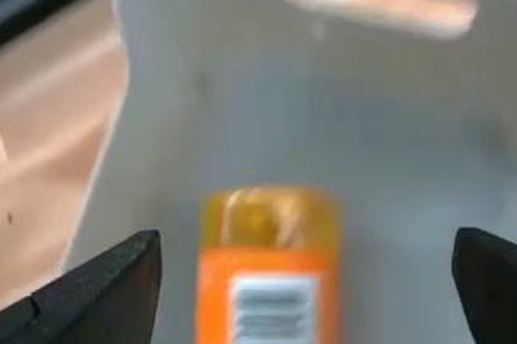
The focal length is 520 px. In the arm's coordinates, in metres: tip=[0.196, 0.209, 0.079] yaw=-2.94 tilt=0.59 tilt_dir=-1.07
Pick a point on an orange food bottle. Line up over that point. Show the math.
Orange food bottle: pixel (270, 315)
Where the gripper would land: (323, 255)
Gap right in the image ≈ -0.015 m
Gap up in the image ≈ -0.016 m
Image right, in the arm's axes = (cos(yaw), sin(yaw)) = (cos(-2.94), sin(-2.94)) = (-0.980, -0.200)
Image up, in the arm's axes = (-sin(yaw), cos(yaw)) = (0.200, -0.980)
Move = gap right × image right + gap up × image up = -0.015 × (-0.980, -0.200) + (-0.016) × (0.200, -0.980) = (0.011, 0.019) m
Target = tip + move = (0.196, 0.209) + (0.011, 0.019) = (0.207, 0.228) m
Length of the move = √(0.011² + 0.019²) = 0.022 m
Already lined up (within 0.02 m)? 0.022 ≥ 0.02, so no
